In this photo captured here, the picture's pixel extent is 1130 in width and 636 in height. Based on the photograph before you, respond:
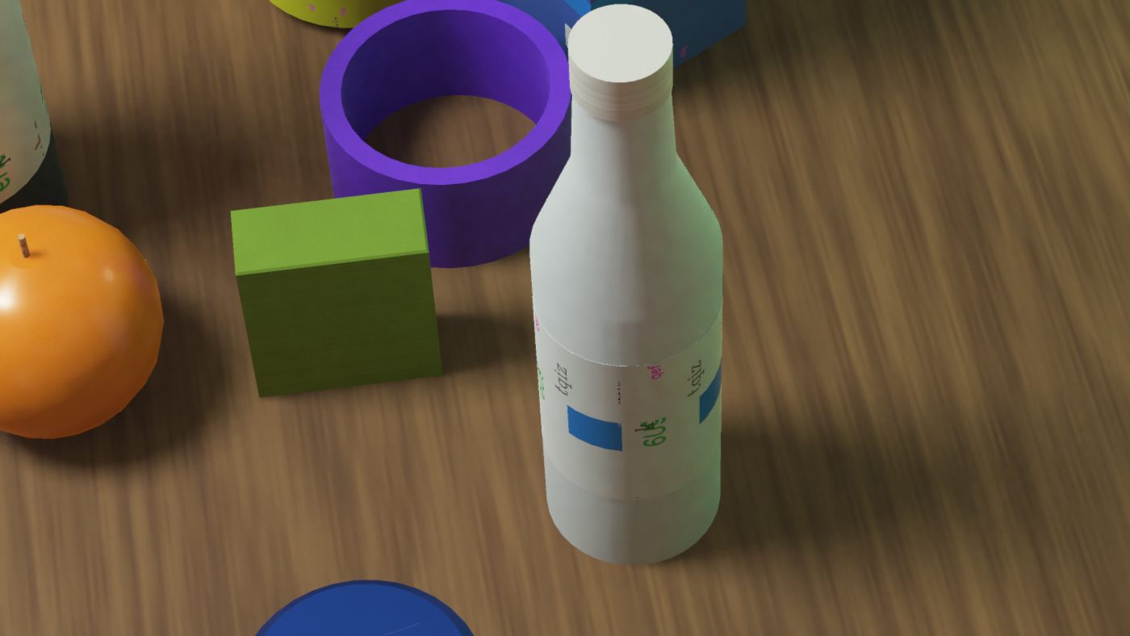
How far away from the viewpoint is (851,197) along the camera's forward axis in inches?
45.23

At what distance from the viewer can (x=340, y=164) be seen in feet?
3.676

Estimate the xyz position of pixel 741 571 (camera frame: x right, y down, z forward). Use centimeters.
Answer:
(6.0, 8.6, 105.3)

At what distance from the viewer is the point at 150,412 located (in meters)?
1.101

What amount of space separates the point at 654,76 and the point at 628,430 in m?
0.151

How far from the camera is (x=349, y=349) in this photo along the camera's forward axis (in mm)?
1087

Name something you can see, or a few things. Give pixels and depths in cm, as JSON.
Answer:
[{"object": "box", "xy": [336, 292], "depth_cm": 106.0}]

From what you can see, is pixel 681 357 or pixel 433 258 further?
pixel 433 258

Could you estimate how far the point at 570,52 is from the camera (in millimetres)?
888

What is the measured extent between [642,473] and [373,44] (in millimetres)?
223

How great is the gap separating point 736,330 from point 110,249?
22.4cm

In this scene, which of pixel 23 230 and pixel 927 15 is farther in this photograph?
pixel 927 15

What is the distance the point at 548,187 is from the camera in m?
1.127

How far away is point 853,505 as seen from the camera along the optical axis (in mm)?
1067

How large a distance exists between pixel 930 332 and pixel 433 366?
0.178 meters

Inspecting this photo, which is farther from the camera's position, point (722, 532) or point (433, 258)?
point (433, 258)

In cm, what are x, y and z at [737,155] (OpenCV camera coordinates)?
(6.4, -6.1, 116.3)

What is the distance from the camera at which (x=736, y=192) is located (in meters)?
1.152
